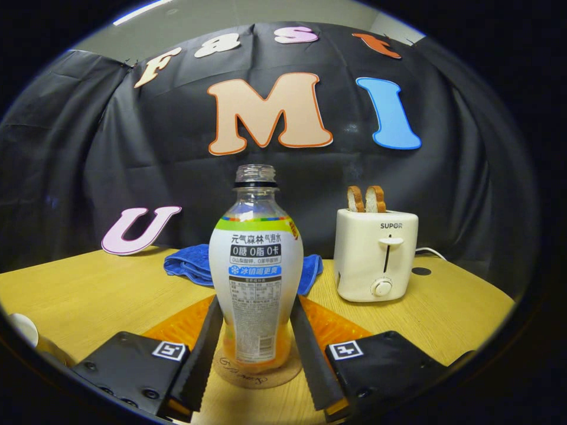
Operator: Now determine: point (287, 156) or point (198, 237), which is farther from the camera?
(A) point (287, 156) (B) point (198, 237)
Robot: B
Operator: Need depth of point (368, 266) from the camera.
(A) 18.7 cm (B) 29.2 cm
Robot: B
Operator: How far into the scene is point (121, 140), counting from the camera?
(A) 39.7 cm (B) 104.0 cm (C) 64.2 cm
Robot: C
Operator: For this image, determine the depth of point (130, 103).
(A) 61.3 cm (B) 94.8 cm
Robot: A
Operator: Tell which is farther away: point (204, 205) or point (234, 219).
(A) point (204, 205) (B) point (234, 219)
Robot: A
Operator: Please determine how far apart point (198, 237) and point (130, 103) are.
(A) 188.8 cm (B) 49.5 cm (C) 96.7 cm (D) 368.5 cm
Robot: C
